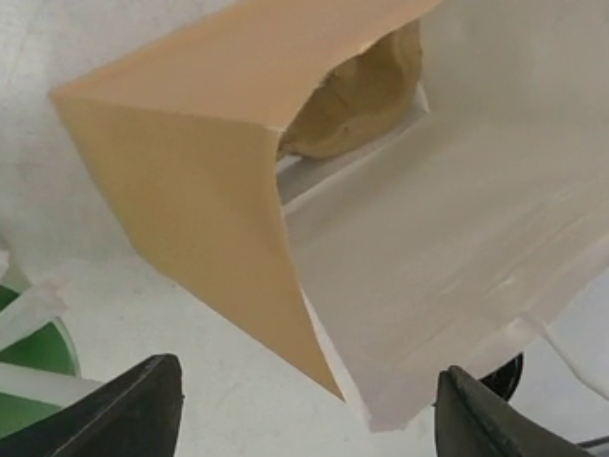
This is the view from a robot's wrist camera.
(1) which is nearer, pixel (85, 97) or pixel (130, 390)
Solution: Pixel (130, 390).
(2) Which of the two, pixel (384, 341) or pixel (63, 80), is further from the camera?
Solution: Pixel (63, 80).
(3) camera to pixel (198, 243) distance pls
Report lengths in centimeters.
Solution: 27.2 cm.
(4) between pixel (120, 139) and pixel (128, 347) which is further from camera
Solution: Pixel (128, 347).
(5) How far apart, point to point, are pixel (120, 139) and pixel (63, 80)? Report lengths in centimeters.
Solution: 12.3 cm.
